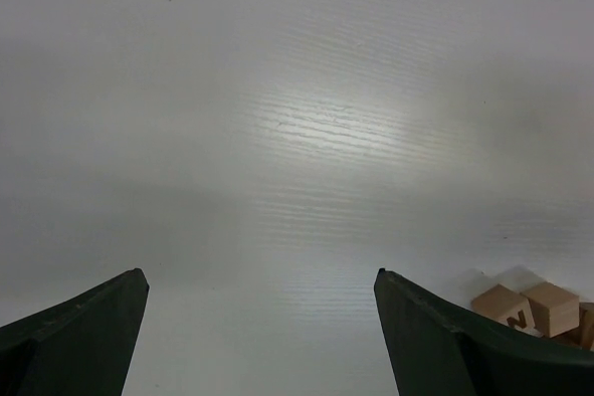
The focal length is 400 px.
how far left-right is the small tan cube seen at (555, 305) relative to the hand Right 23.2 centimeters
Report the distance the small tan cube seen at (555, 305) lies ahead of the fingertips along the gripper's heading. Approx. 7.2 centimeters
